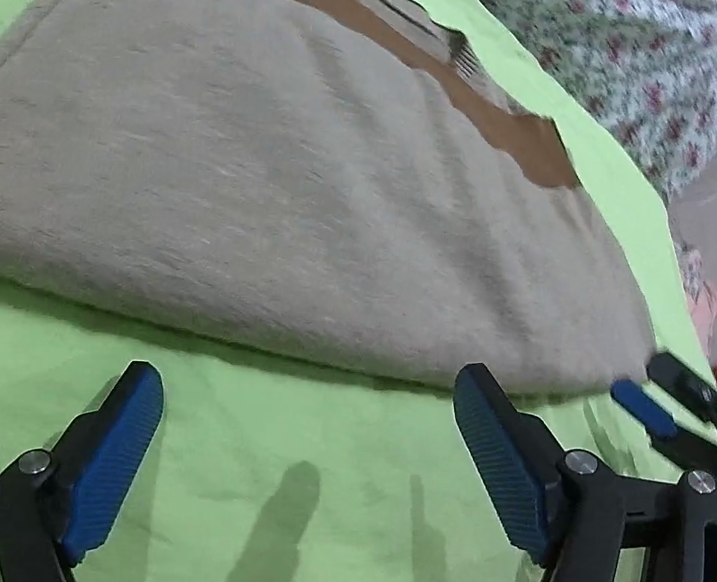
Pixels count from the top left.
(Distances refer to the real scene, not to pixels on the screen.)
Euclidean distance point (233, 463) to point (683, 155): 104 cm.
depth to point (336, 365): 16 cm.
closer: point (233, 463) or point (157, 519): Point (157, 519).
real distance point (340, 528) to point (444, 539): 5 cm.
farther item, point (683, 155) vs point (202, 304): Point (683, 155).
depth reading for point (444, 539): 16 cm.
